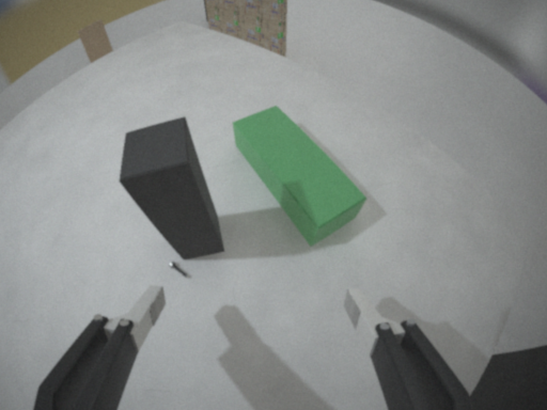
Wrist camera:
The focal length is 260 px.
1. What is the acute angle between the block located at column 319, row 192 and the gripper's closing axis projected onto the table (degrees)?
59 deg
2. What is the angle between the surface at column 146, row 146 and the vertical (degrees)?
90 deg
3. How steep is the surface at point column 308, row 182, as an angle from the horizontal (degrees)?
0 deg
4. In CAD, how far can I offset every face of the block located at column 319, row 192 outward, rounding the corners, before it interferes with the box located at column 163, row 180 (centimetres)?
5 cm
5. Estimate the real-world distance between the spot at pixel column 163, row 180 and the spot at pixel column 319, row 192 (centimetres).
11 cm
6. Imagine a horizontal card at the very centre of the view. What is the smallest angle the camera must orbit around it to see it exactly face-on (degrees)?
31 deg
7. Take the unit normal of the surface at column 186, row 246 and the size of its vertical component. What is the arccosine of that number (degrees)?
90 deg
